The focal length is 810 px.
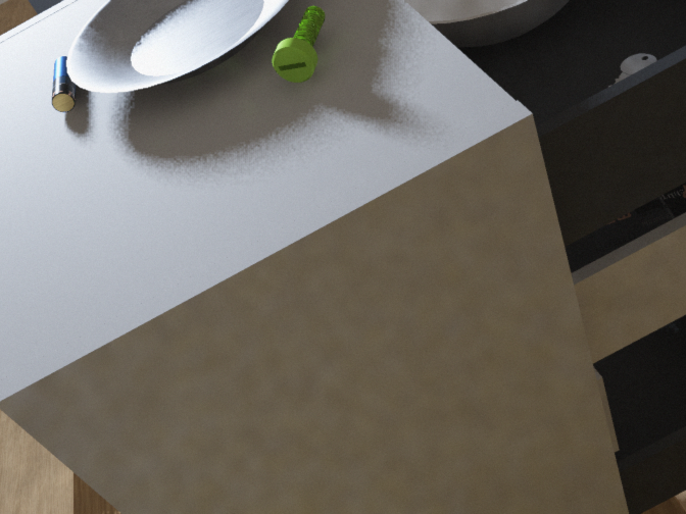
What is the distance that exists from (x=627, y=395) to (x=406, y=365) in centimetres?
38.4

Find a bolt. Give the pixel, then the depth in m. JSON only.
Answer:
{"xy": [298, 49], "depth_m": 0.416}

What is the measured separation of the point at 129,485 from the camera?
0.406m

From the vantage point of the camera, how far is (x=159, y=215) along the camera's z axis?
39.6 centimetres

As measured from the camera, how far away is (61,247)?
1.338 ft

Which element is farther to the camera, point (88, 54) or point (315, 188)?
point (88, 54)

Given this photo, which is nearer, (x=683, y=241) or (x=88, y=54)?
(x=683, y=241)

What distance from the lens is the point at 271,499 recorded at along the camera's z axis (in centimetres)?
45.2

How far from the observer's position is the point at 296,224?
355 mm

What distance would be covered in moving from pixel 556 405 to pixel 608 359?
0.296 meters

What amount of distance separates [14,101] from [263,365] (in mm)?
292

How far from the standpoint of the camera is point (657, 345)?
0.755 m

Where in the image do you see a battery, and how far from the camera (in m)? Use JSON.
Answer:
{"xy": [62, 87], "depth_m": 0.502}

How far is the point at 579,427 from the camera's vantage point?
514 millimetres

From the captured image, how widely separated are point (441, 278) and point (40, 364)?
188 millimetres

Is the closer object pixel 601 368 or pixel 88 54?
pixel 88 54

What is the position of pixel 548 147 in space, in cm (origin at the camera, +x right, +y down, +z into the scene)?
(9.8, -5.2, 39.3)

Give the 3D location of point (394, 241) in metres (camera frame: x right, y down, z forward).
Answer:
(0.023, -0.007, 0.367)

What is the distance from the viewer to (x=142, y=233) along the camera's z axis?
392mm
